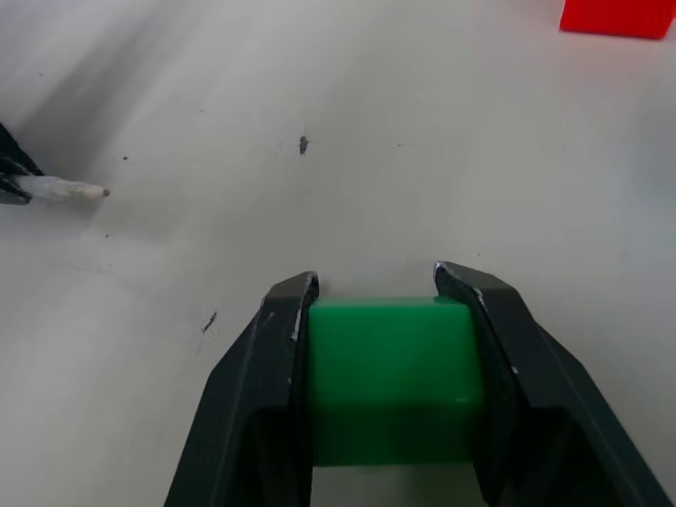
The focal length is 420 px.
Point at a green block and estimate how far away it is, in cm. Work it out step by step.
Location: (393, 370)
Edge pixels: (308, 382), (482, 379)
Span in the image = sqrt((482 - 308)**2 + (382 - 379)**2) = 174 px
Physical span ~ 2.8 cm
Distance = focal length * physical span / span in the image = 420 * 2.8 / 174 = 6.8 cm
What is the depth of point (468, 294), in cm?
7.5
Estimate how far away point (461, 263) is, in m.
0.104
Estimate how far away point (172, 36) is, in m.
0.189
